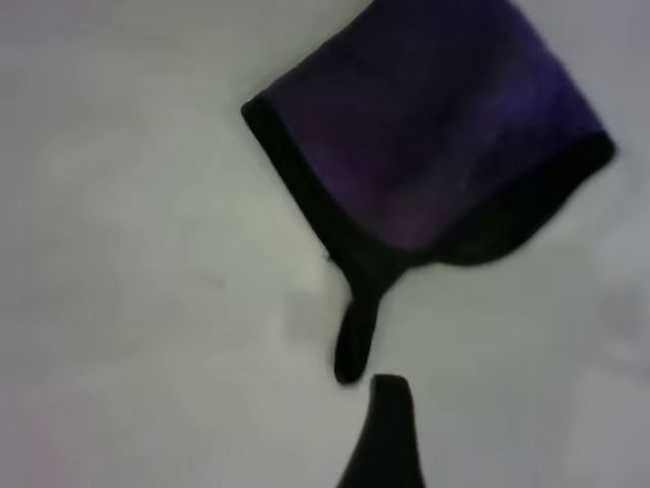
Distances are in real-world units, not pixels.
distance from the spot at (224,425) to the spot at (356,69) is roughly 0.170 m
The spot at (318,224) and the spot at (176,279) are 0.069 m apart.
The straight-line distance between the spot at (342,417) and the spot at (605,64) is 0.199 m.
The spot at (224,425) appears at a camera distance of 0.284 m.
